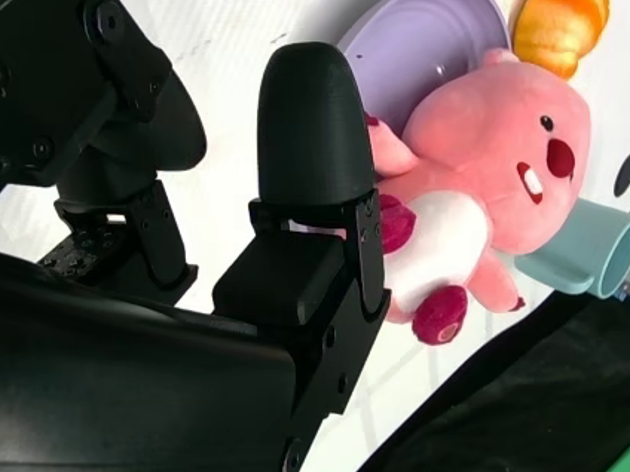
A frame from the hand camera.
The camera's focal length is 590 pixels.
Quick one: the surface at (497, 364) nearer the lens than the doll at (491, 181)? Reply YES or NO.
NO
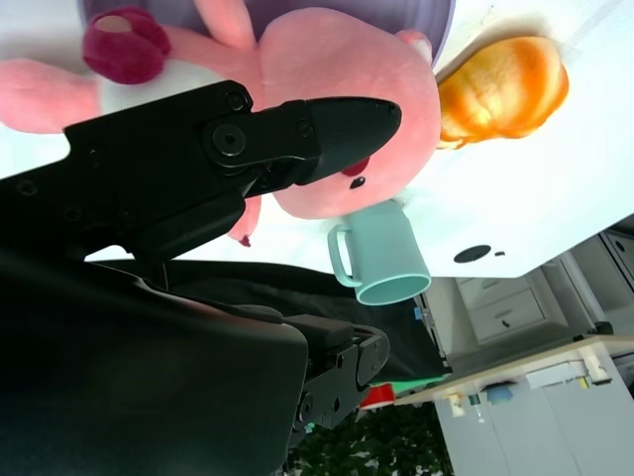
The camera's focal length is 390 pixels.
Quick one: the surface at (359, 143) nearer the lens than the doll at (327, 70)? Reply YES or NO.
YES
